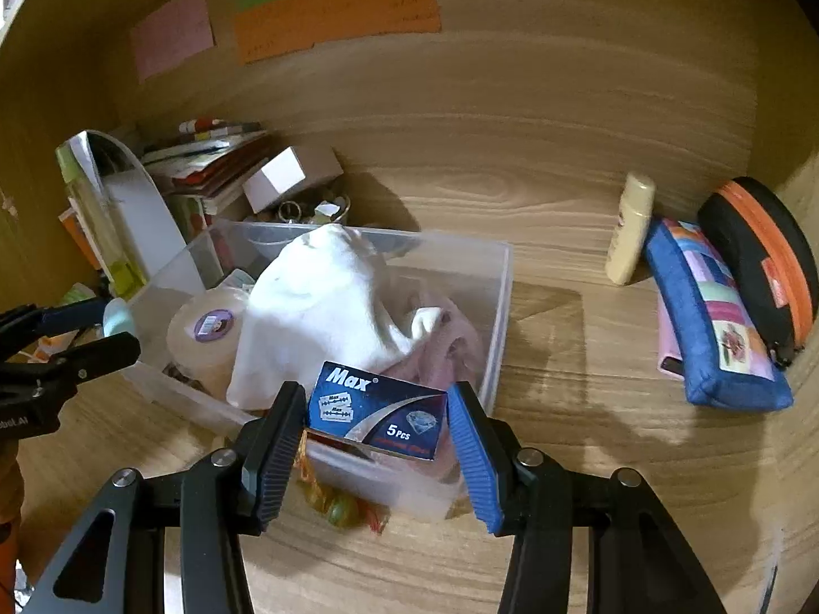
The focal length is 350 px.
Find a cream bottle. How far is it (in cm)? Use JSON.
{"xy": [630, 230], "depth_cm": 22.6}
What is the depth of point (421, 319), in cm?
16.5
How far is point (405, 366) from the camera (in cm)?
16.2
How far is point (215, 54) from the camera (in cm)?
27.6
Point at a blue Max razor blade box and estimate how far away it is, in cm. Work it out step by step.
Location: (377, 410)
Edge pixels: (311, 395), (441, 429)
Size in the image = √((441 − 311)² + (429 − 395)²) = 134 px
True size ≈ 4.7 cm
Distance from the camera = focal length × true size / size in the image = 350 × 4.7 / 134 = 12.3 cm
